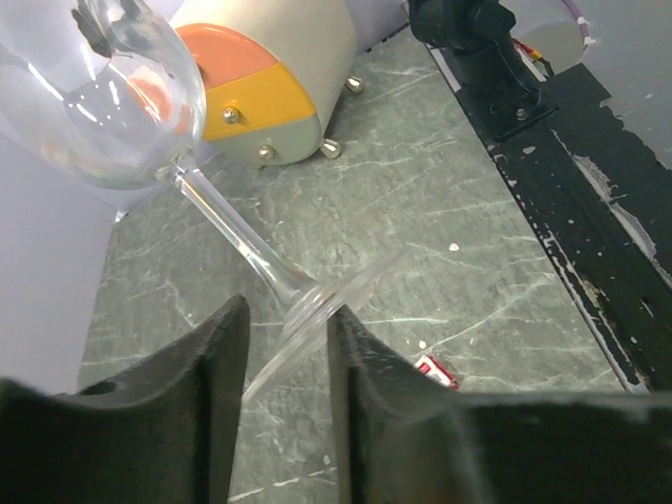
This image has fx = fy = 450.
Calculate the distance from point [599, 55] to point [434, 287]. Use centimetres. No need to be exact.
30 centimetres
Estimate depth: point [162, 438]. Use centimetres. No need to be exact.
7 centimetres
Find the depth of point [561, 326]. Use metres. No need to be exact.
0.38 metres
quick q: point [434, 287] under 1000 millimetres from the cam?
Yes
